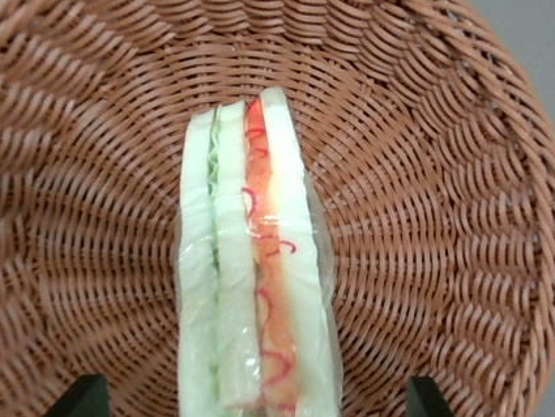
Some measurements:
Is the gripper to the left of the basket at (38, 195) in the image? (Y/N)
N
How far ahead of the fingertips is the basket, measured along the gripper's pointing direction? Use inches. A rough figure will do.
4 inches
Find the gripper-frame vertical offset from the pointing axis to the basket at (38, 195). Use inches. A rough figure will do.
up by 2 inches
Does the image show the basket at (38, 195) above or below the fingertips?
above
